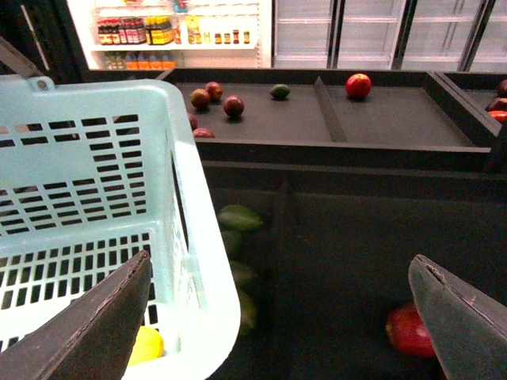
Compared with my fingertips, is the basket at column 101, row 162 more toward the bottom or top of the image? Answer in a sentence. The basket at column 101, row 162 is closer to the top edge than the fingertips.
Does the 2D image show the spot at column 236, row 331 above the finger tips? No.
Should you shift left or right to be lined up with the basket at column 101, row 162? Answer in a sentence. In this image, the basket at column 101, row 162 sits on the gripper's left.
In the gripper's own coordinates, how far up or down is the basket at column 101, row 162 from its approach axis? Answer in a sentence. In the end effector's frame, the vertical correction needed to align with the basket at column 101, row 162 is 7.5 cm down.
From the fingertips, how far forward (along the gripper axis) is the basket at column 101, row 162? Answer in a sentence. Projected onto the approach axis, the distance from the fingertips to the basket at column 101, row 162 comes to 24.2 cm.
